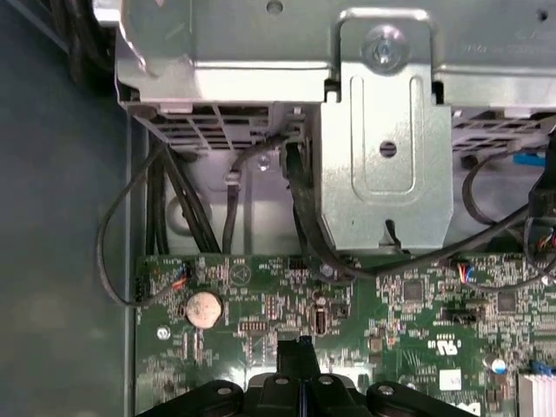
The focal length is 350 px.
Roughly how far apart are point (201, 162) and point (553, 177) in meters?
0.186

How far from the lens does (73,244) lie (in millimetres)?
140

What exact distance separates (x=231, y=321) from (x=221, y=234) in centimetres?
5.4

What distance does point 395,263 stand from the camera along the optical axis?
197 mm

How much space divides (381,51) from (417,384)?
184 mm

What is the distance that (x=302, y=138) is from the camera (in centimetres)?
14.2

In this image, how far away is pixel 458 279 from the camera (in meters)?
0.206

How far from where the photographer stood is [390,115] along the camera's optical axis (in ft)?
0.406

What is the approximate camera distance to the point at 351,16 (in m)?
0.125

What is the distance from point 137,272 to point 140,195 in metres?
0.047

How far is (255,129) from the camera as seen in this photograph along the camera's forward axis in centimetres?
16.4

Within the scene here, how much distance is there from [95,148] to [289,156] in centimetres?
9.0

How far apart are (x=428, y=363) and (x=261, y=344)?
0.330 feet

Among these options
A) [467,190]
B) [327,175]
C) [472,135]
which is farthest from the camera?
[467,190]

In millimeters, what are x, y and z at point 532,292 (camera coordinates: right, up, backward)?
(156, -49, -207)

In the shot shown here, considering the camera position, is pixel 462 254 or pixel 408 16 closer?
pixel 408 16

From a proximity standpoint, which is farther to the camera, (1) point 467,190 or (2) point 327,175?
(1) point 467,190

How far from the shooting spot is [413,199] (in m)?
0.123

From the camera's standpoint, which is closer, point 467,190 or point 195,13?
point 195,13

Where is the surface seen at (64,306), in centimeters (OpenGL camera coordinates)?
(-8.3, -3.7, -13.4)

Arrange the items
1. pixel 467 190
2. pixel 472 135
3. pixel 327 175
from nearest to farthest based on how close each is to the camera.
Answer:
pixel 327 175, pixel 472 135, pixel 467 190

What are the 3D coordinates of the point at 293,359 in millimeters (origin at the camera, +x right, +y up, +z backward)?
(7, -57, -133)

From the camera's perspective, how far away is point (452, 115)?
13.7cm
